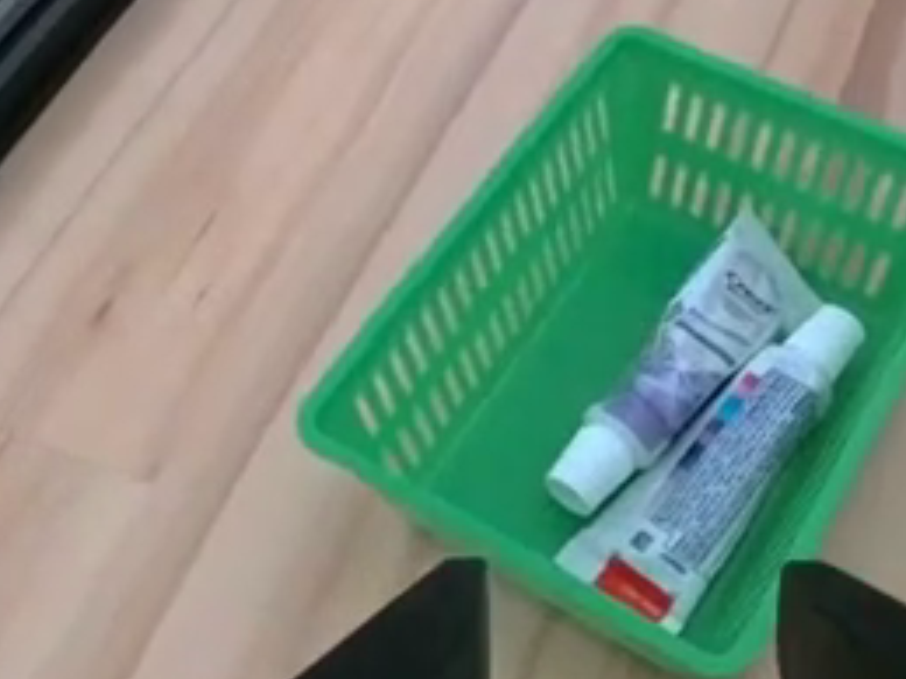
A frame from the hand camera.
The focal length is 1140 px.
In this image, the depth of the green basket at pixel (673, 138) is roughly 0.32m.
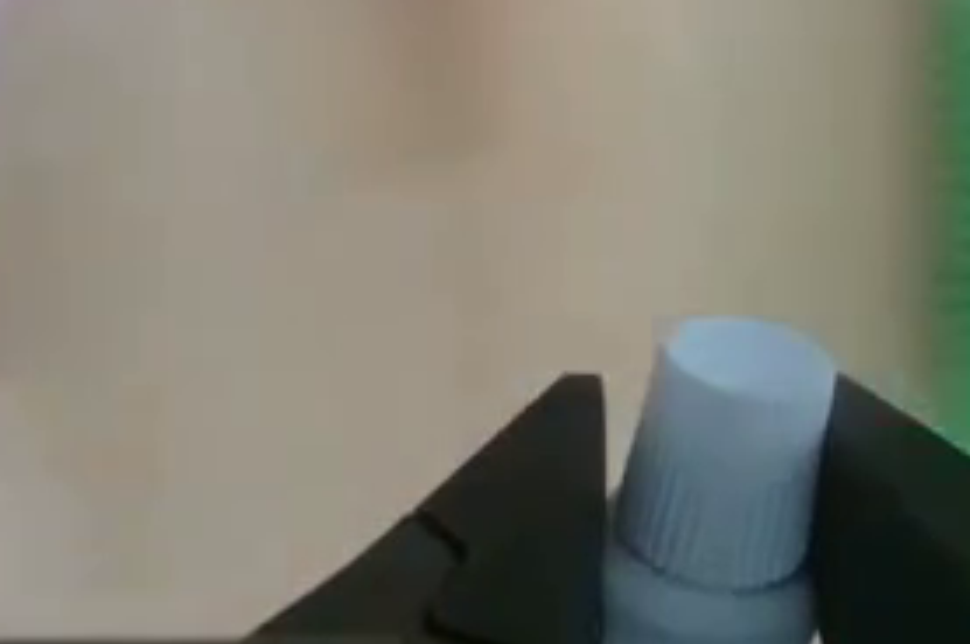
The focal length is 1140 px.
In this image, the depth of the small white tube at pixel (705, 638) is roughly 0.09m.
